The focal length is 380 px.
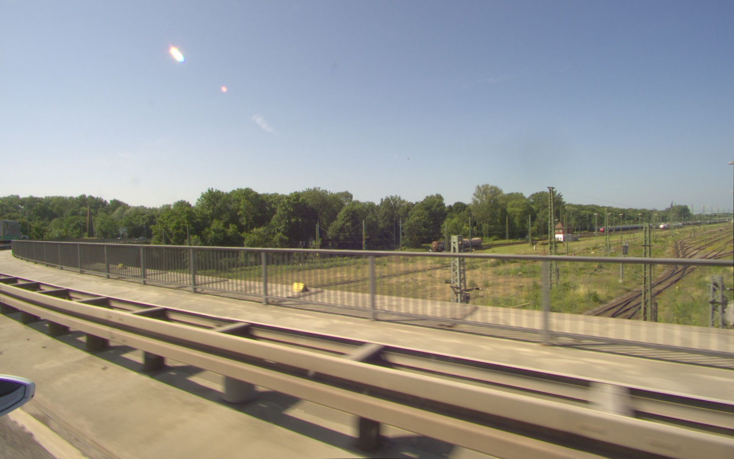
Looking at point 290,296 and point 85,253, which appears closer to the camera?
point 290,296

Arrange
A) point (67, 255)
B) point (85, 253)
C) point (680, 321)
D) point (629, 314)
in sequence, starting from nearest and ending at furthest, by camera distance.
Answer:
point (85, 253)
point (67, 255)
point (680, 321)
point (629, 314)

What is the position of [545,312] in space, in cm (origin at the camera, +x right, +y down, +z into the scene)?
(1871, 766, 3940)

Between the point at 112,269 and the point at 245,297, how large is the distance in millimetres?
5903

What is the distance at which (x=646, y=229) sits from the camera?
101 ft

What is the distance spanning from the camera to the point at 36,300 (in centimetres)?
493

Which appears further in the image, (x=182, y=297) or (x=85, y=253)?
(x=85, y=253)

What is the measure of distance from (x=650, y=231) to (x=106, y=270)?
36381 mm

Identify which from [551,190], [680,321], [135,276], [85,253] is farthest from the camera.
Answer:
[551,190]

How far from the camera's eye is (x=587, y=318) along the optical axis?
128 ft

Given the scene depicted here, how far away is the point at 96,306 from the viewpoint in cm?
456

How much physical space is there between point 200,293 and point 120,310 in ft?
11.8

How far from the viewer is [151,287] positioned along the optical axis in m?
9.12

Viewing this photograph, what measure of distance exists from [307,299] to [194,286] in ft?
9.08

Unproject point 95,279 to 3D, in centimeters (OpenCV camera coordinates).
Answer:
(-772, 117, 1067)

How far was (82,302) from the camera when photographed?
4.42 metres

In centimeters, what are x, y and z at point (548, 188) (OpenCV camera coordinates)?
(2484, -633, 5148)

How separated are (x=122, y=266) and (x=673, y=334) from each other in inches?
1530

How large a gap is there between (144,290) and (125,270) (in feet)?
6.67

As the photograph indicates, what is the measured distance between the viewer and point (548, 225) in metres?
52.0

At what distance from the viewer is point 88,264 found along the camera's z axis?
12.0m

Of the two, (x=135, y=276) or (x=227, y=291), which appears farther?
(x=135, y=276)

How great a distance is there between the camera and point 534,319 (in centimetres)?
3730
